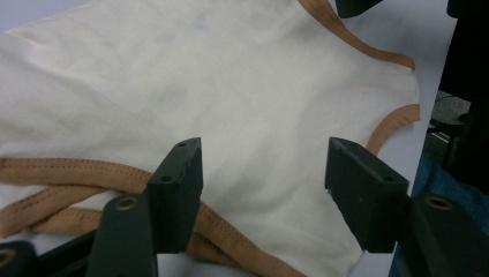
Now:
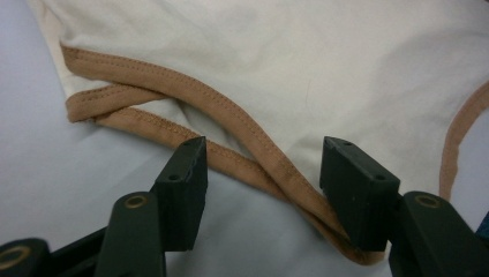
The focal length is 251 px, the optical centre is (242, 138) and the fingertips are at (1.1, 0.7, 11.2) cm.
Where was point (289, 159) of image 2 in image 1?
[233, 226]
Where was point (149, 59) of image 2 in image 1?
[85, 155]
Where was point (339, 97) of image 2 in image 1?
[269, 156]
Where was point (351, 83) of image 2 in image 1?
[277, 141]
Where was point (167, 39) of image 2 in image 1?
[102, 132]
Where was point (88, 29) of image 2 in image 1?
[15, 137]
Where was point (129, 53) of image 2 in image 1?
[64, 153]
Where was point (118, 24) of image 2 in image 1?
[48, 127]
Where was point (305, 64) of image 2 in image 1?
[235, 131]
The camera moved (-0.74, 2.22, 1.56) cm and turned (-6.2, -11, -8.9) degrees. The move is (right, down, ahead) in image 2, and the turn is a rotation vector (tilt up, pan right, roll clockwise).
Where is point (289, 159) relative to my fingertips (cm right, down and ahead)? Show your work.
Same point in image 1: (233, 226)
Lens distortion: small
Without the rotation = (233, 226) rotated by (6.2, 11, 8.9) degrees = (270, 198)
Shift in y = 198 − 159 = 39 px
Pixels from centre = 198 − 138 = 60 px
Depth = (focal length × move down − pixels from centre × move ahead) ÷ shift = (251 × 2.22 − 60 × 1.56) ÷ 39 = (557.22 − 93.6) ÷ 39 = 463.62 ÷ 39 = 11.9 cm
Right of the camera = (x − centre x) × depth ÷ focal length = (289 − 242) × 11.9 ÷ 251 = 2.2 cm
Down from the camera = (y − centre y) × depth ÷ focal length = (159 − 138) × 11.9 ÷ 251 = 1.0 cm
Offset = (right, down, depth) − fingertips = (2.2, 1.0, 11.9) − (1.1, 0.7, 11.2) = (1.1, 0.3, 0.7) cm
Between the fingers? maybe
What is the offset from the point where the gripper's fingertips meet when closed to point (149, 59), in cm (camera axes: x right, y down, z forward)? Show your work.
Same point in image 1: (85, 155)
Lens distortion: small
Without the rotation = (85, 155) rotated by (6.2, 11, 8.9) degrees = (146, 109)
Shift in y = 109 − 59 = 50 px
Pixels from centre = 109 − 138 = -29 px
Depth = (focal length × move down − pixels from centre × move ahead) ÷ shift = (251 × 2.22 − (-29) × 1.56) ÷ 50 = (557.22 − (-45.24)) ÷ 50 = 602.46 ÷ 50 = 12.0 cm
Right of the camera = (x − centre x) × depth ÷ focal length = (149 − 242) × 12.0 ÷ 251 = -4.4 cm
Down from the camera = (y − centre y) × depth ÷ focal length = (59 − 138) × 12.0 ÷ 251 = -3.8 cm
Offset = (right, down, depth) − fingertips = (-4.4, -3.8, 12.0) − (1.1, 0.7, 11.2) = (-5.5, -4.5, 0.8) cm
Between the fingers? no
